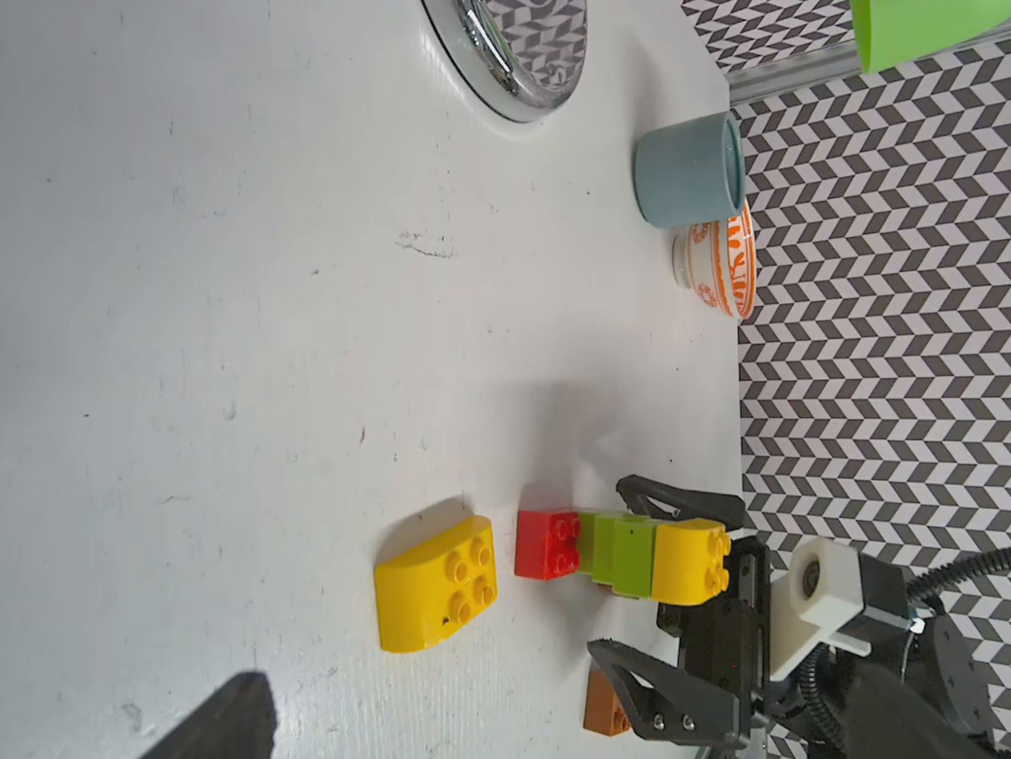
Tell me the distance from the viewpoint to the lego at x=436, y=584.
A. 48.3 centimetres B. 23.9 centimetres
B.

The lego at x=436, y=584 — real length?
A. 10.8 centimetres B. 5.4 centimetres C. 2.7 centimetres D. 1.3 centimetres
B.

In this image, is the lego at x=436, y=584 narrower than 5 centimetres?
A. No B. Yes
B.

